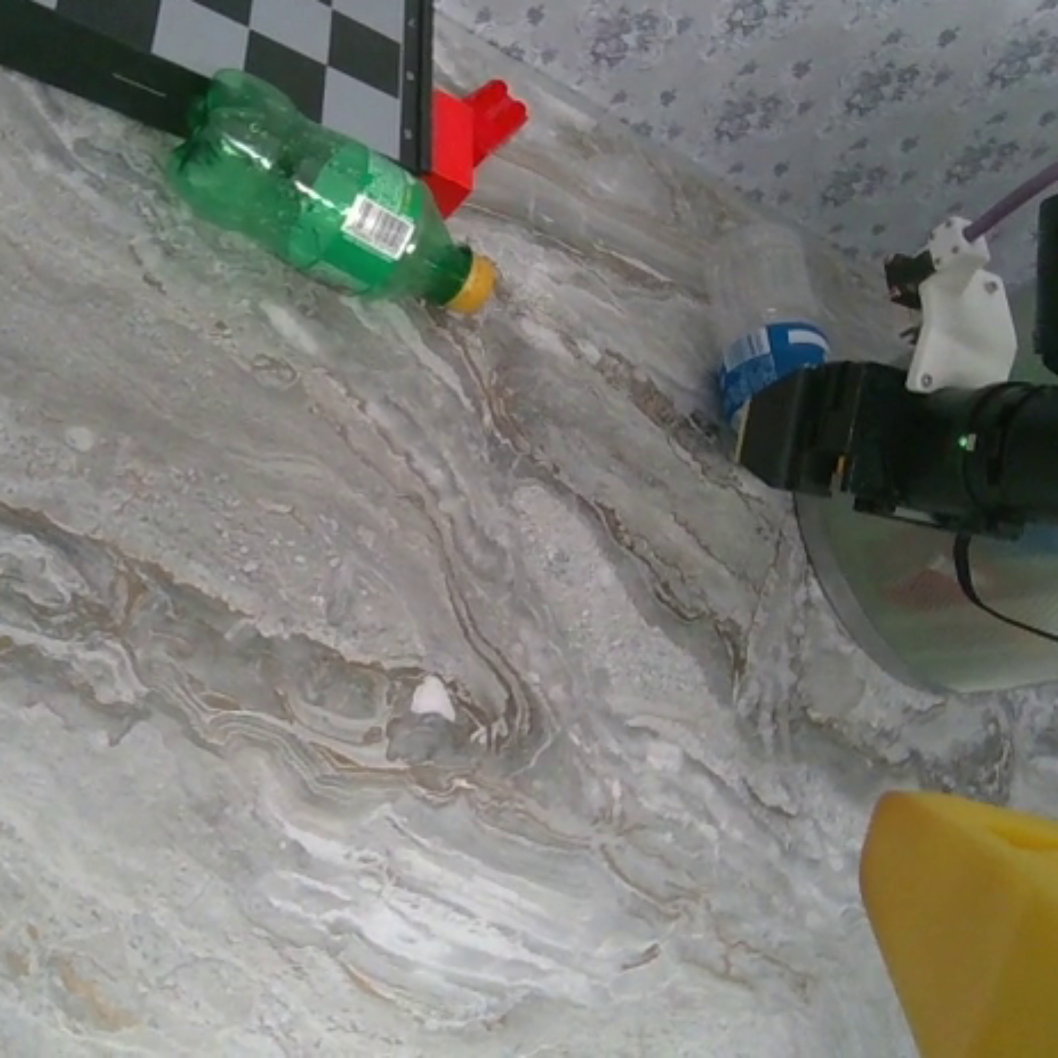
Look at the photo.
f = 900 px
Input: longest dimension the green bottle at pixel (257, 167)
Output: around 16.0 centimetres
Input: What's the z-distance of the green bottle at pixel (257, 167) from the camera?
Output: around 36.6 centimetres
Input: Say the depth of the checkerboard at pixel (129, 35).
Output: around 37.3 centimetres
Input: How distant is the green bottle at pixel (257, 167) from the checkerboard at pixel (129, 35)?
Output: around 8.1 centimetres
Input: Teleop here, how wide is the green bottle at pixel (257, 167) so I can set the jaws?
Output: around 6.0 centimetres
